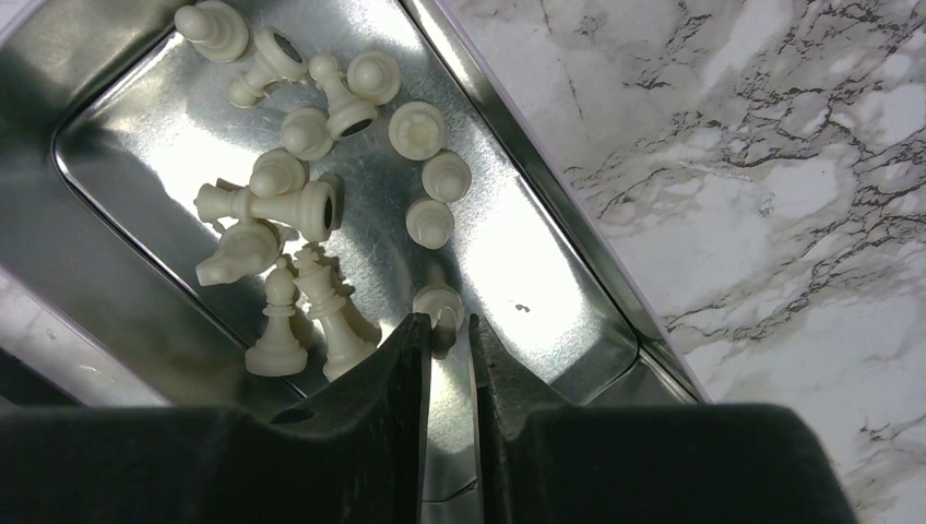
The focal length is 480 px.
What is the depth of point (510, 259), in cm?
17.2
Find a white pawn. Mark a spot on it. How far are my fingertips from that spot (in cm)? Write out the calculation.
Where the fingertips would meet: at (449, 325), depth ≈ 14.9 cm
White pawn: at (352, 114), depth ≈ 13.8 cm
Forward = object depth − fingertip depth = 13.8 − 14.9 = -1.1 cm
Right of the fingertips ≈ -2.8 cm
Down from the fingertips ≈ -6.3 cm
Straight-line distance = √(forward² + right² + down²) = √((-1.1)² + (-2.8)² + (-6.3)²) = 7.0 cm
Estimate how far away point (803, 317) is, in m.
0.200
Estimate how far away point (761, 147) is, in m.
0.175
